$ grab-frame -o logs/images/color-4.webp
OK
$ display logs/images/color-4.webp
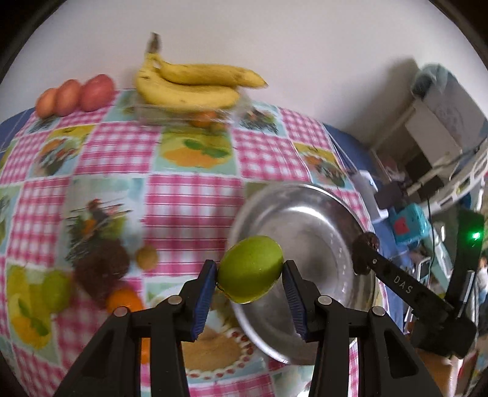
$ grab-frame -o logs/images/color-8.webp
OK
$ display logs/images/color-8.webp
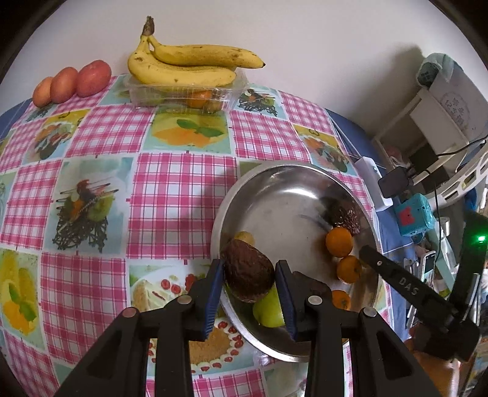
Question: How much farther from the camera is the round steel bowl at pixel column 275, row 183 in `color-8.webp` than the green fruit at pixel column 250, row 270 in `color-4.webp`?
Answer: 118 millimetres

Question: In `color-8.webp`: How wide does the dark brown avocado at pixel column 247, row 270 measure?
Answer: 41 millimetres

